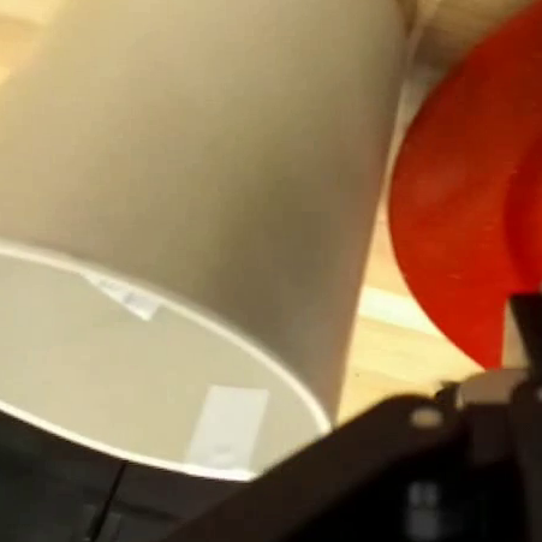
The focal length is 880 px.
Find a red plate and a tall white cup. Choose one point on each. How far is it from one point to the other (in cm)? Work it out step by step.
Red plate: at (518, 119), depth ~ 23.5 cm
Tall white cup: at (112, 267), depth ~ 14.7 cm
Offset in the image plane ~ 8.9 cm
Depth offset = 23.5 - 14.7 = 8.8 cm
Distance = sqrt(offset in the image plane**2 + depth offset**2) = sqrt(8.9**2 + 8.8**2) = 12.5 cm
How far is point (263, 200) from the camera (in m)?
0.172
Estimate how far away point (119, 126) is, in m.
0.164
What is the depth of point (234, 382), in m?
0.230
